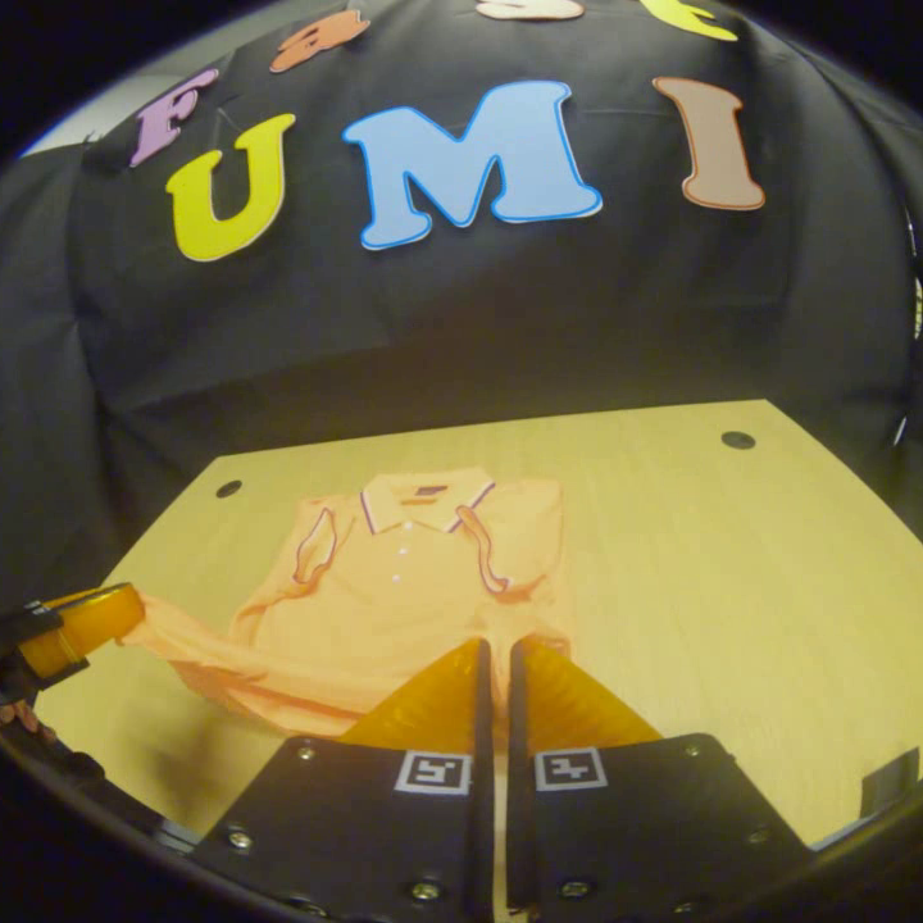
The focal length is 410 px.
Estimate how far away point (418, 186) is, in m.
0.428
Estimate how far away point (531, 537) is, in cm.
42.4
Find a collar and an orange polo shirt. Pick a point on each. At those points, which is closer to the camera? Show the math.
Collar: at (451, 489), depth ≈ 53.6 cm
Orange polo shirt: at (418, 568), depth ≈ 41.5 cm
Depths: 41.5 < 53.6
Closer to the camera: orange polo shirt
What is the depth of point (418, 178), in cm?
41.9
